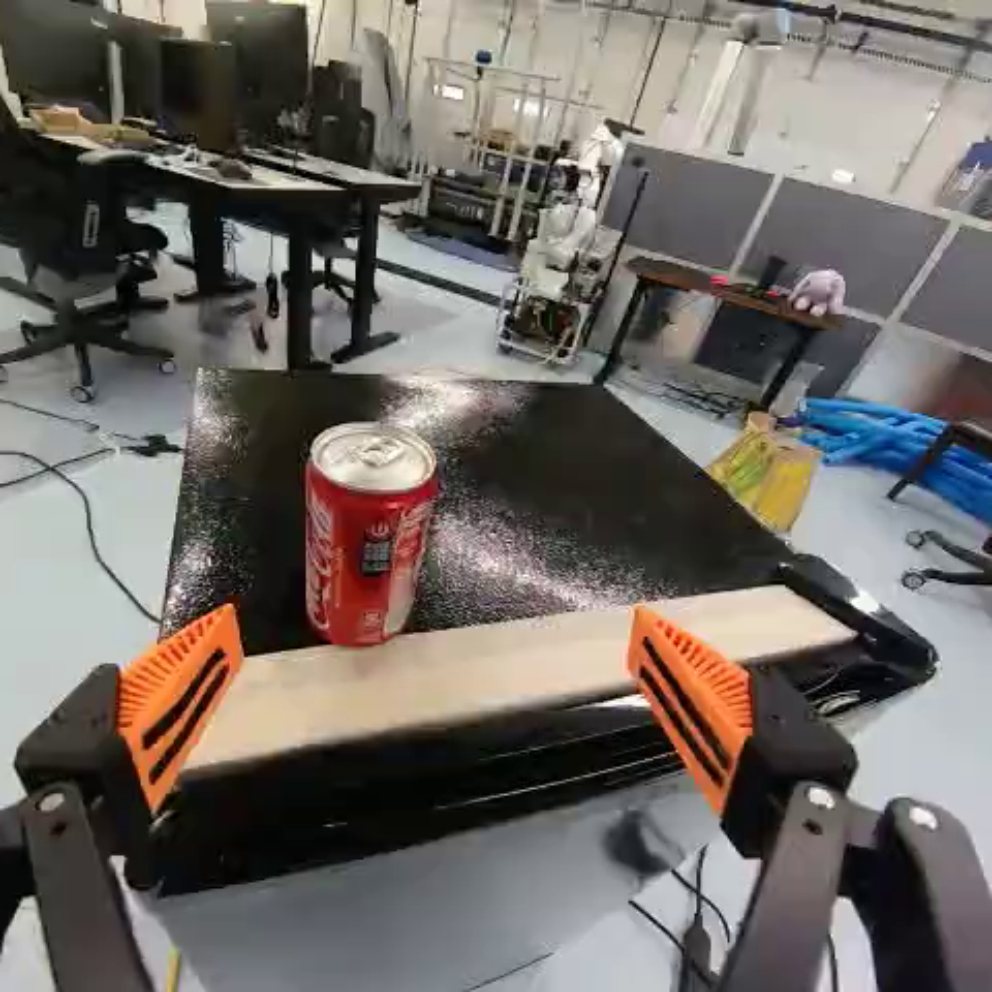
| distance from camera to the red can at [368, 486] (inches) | 8 |
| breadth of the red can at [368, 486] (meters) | 0.05 |
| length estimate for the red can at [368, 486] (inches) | 4 |
